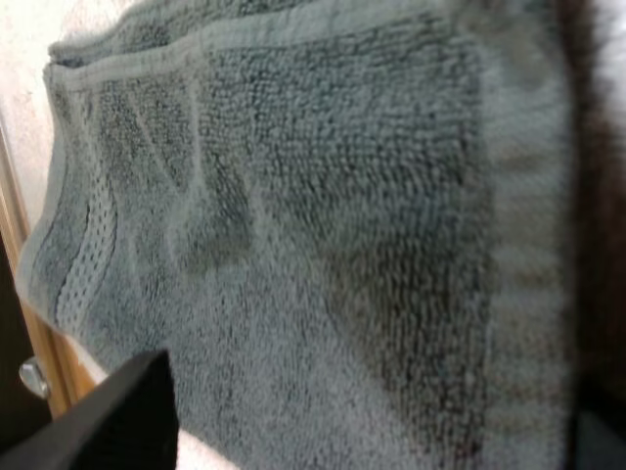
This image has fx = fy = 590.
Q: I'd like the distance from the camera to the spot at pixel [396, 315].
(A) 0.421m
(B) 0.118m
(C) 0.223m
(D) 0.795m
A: B
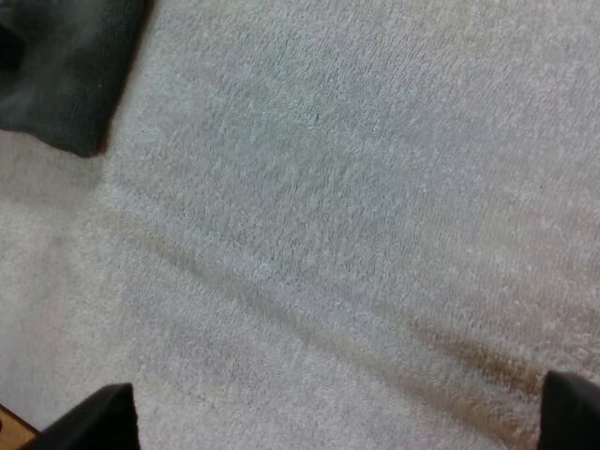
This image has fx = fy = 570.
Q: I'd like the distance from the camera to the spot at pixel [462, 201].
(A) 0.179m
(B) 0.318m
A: B
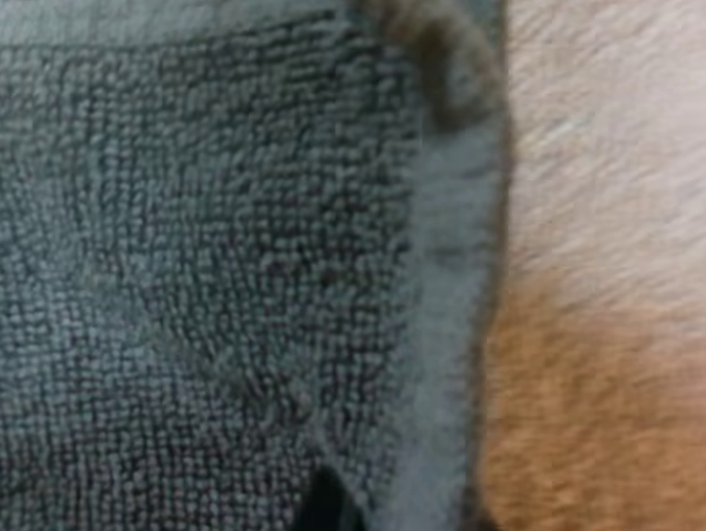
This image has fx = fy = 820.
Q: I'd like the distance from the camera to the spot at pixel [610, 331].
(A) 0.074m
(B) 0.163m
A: B
